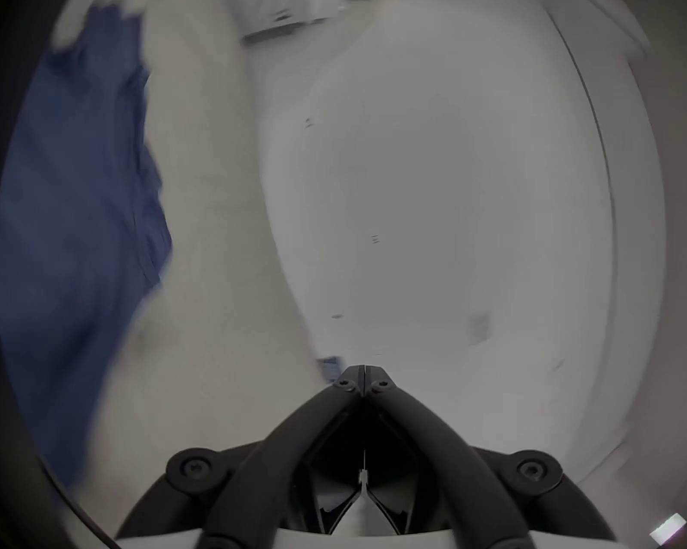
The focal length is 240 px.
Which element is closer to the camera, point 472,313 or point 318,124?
point 318,124

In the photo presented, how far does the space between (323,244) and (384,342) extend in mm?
620

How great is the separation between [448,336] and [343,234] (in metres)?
0.828

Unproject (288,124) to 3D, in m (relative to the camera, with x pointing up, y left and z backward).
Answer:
(0.722, 0.284, -1.026)

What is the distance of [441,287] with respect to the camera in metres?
1.227

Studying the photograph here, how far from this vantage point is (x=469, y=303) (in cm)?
125.3

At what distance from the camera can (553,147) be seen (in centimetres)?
105.0

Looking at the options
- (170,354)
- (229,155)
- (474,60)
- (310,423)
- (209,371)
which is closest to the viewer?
(310,423)

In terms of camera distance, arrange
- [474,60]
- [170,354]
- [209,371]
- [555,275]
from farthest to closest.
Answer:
[555,275]
[474,60]
[209,371]
[170,354]

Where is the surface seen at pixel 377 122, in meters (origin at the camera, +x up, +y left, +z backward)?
(0.747, -0.153, -1.035)

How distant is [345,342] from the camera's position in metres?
1.273

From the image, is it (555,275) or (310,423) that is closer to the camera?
(310,423)

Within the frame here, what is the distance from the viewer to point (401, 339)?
128.3cm

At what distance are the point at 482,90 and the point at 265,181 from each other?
1.327 metres

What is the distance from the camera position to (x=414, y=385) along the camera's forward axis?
1.354 meters

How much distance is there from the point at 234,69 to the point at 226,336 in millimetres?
942

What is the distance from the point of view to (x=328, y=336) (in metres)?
1.261

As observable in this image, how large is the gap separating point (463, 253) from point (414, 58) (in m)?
1.144

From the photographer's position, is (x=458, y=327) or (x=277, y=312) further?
(x=458, y=327)

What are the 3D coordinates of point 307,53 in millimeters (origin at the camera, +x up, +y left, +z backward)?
(1167, 228, -937)

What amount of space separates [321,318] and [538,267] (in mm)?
1368

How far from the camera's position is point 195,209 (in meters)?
0.439

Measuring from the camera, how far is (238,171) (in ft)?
2.353
